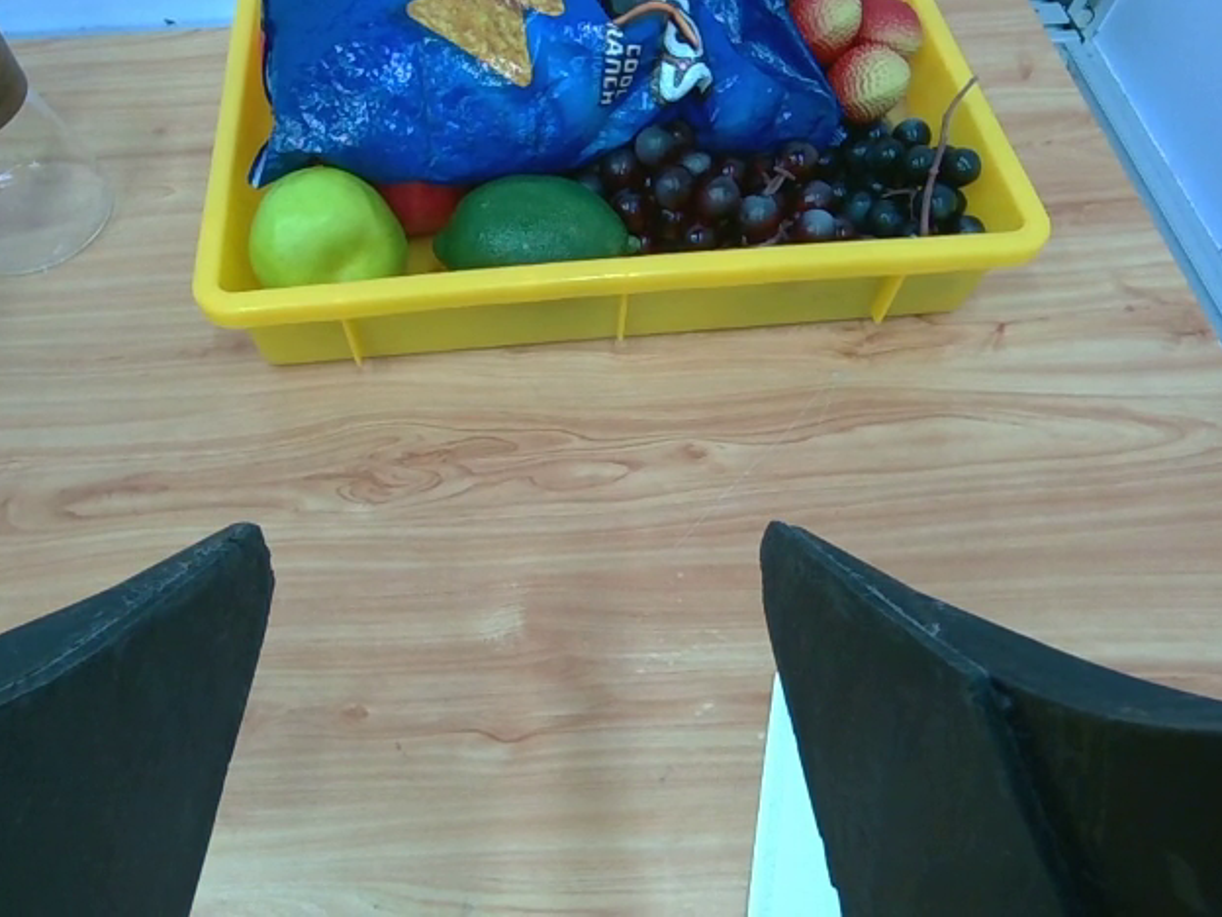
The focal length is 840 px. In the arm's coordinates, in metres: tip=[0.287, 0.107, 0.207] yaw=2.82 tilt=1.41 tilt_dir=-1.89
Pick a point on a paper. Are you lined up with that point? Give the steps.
Paper: at (784, 823)
Spot straight below the gripper: (525, 754)
Error right in the picture ≈ 0.094 m
Error up in the picture ≈ -0.026 m
Picture right, in the arm's axes = (cos(yaw), sin(yaw)) = (cos(2.82), sin(2.82)) = (-0.949, 0.316)
Picture up, in the arm's axes = (-sin(yaw), cos(yaw)) = (-0.316, -0.949)
Move = error right × picture right + error up × picture up = 0.094 × (-0.949, 0.316) + (-0.026) × (-0.316, -0.949) = (-0.081, 0.054) m
Goal = tip + move = (0.287, 0.107) + (-0.081, 0.054) = (0.206, 0.161) m
Distance to move = √((-0.081)² + 0.054²) = 0.097 m
Lined up (within 0.02 m)? 0.097 ≥ 0.02, so no
